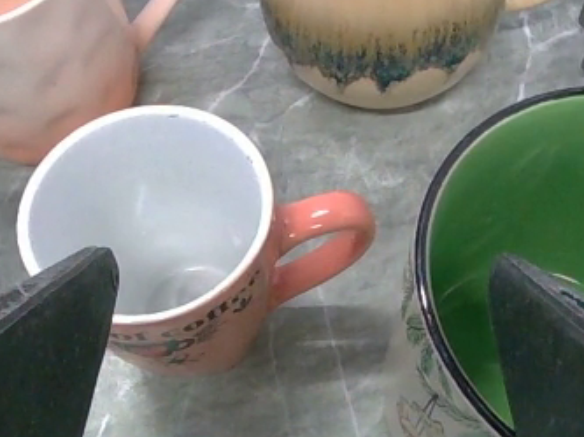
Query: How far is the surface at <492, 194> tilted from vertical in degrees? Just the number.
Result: 3
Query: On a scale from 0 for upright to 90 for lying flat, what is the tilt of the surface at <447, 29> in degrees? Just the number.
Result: 11
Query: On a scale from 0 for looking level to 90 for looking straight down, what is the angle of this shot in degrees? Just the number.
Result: 61
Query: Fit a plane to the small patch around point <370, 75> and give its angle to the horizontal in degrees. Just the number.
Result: 87
